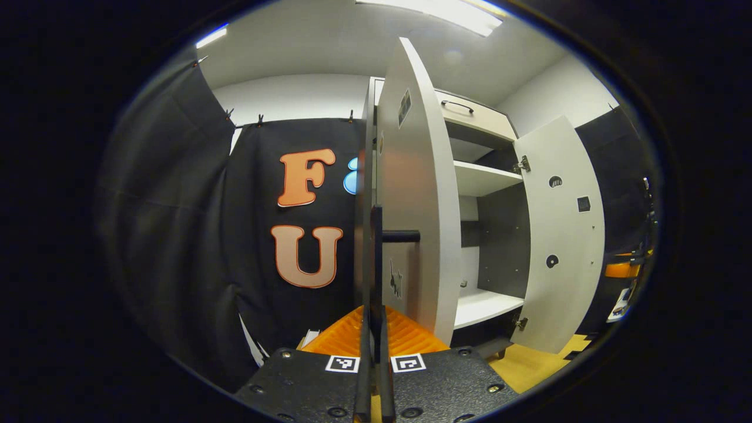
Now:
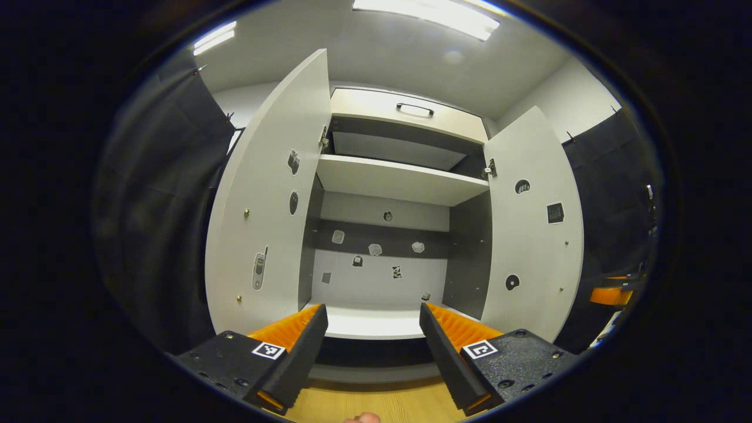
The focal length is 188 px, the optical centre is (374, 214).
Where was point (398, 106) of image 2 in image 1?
[441, 103]
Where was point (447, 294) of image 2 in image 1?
[483, 279]
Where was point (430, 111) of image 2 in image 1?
[469, 109]
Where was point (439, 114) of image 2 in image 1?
[476, 112]
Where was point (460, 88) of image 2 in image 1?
[464, 81]
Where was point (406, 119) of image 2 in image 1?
[451, 116]
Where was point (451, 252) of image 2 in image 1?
[483, 240]
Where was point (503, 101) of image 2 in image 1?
[503, 93]
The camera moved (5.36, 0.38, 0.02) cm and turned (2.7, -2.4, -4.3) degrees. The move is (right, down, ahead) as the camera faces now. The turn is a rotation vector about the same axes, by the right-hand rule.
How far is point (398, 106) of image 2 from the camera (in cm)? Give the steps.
Same point in image 1: (441, 103)
Lens distortion: too large to triangulate
Depth by eye ≈ 13.6 cm
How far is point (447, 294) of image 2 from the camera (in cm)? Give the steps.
Same point in image 1: (483, 279)
Lens distortion: too large to triangulate
Depth by eye ≈ 18.1 cm
